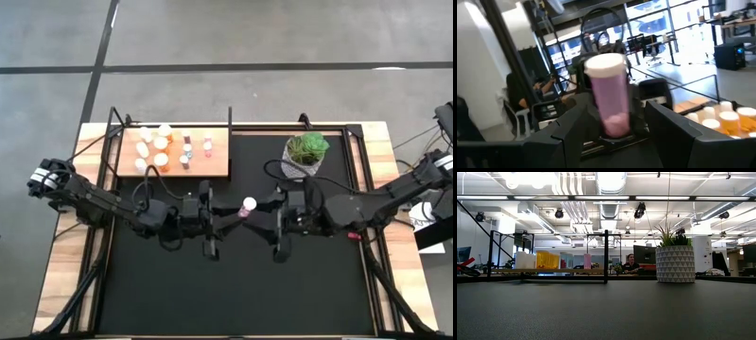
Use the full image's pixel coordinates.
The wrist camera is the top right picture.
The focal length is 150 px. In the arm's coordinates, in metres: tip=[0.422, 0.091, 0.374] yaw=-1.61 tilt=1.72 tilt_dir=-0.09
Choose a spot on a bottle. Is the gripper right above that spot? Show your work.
Bottle: at (610, 95)
Spot straight below the gripper: (620, 108)
Gap right in the image ≈ -0.003 m
Gap up in the image ≈ -0.004 m
Image right, in the arm's axes = (cos(yaw), sin(yaw)) = (cos(-1.61), sin(-1.61)) = (-0.039, -0.999)
Image up, in the arm's axes = (-sin(yaw), cos(yaw)) = (0.999, -0.039)
Move = gap right × image right + gap up × image up = -0.003 × (-0.039, -0.999) + (-0.004) × (0.999, -0.039) = (-0.004, 0.003) m
New position = tip + move = (0.422, 0.091) + (-0.004, 0.003) = (0.418, 0.094) m
Length of the move = √((-0.004)² + 0.003²) = 0.005 m
Lined up (within 0.02 m)? 0.005 < 0.02, so yes
